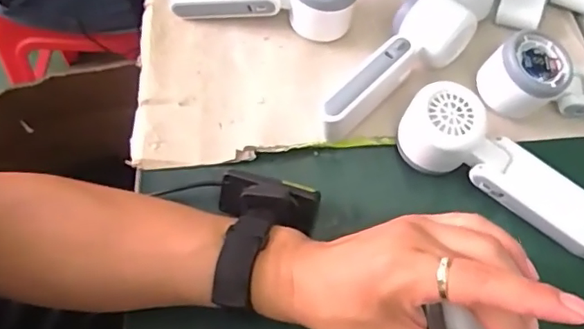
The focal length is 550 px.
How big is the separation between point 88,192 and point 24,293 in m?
0.071

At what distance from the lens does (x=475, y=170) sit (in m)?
0.402

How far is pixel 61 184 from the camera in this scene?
38.6 cm

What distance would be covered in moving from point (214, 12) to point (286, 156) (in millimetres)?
161

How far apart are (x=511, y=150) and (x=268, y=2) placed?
23.7 cm

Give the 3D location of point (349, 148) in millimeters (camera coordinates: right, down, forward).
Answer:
(47, -14, 446)

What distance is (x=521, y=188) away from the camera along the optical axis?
400mm

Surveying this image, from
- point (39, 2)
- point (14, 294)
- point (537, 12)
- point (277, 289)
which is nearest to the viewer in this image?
point (277, 289)

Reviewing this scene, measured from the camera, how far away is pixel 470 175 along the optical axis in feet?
1.331

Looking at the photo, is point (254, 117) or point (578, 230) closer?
point (578, 230)

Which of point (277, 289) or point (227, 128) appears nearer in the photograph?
point (277, 289)

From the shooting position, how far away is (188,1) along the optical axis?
498 mm

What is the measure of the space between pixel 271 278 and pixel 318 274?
1.18 inches

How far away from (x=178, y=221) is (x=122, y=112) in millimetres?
717

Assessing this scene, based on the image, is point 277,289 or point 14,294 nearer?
point 277,289

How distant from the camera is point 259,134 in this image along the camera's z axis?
0.450 meters

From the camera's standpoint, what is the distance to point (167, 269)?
34.7 cm

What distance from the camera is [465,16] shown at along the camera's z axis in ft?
1.450

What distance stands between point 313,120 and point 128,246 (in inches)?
6.85

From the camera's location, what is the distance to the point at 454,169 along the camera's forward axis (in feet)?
1.400

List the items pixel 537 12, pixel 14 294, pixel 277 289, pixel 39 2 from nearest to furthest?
pixel 277 289, pixel 14 294, pixel 537 12, pixel 39 2

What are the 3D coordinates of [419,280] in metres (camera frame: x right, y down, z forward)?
(0.063, 0.056, 0.272)

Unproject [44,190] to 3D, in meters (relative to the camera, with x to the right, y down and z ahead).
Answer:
(-0.163, 0.015, 0.377)
